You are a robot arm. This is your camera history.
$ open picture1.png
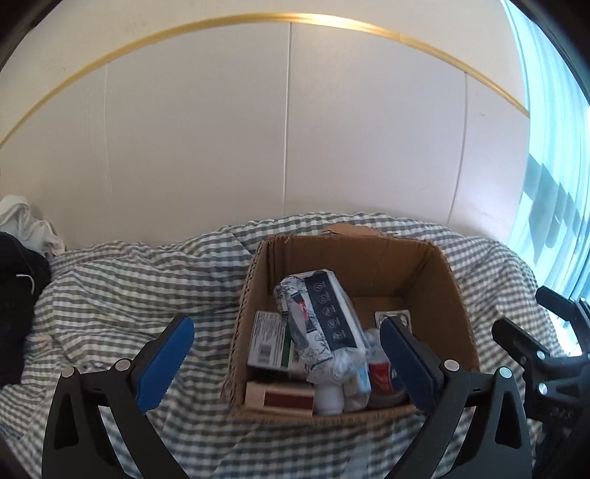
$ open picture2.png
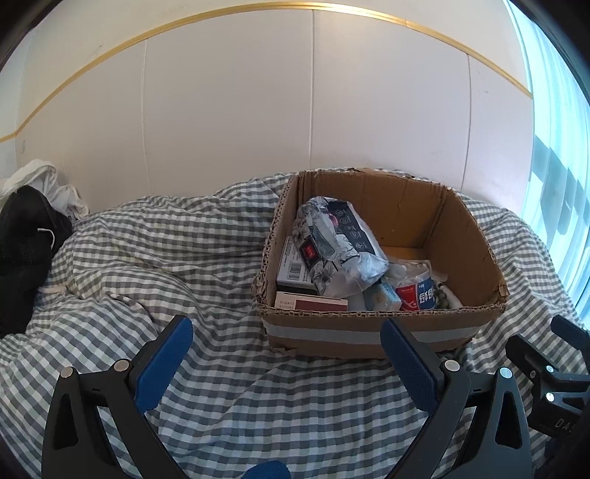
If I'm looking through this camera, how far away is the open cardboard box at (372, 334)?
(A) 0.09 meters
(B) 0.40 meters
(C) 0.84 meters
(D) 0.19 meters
D
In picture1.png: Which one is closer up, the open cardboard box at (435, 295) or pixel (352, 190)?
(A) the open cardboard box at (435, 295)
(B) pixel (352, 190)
A
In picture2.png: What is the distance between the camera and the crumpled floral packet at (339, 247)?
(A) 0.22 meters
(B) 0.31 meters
A
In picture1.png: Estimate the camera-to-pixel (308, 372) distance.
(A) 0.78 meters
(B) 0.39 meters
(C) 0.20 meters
C
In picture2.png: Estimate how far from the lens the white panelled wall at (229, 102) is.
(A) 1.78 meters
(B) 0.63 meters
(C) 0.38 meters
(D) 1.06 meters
C
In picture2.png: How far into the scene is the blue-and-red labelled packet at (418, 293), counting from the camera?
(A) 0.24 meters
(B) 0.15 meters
A
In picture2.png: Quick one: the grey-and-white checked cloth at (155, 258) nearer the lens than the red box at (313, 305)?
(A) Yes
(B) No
B
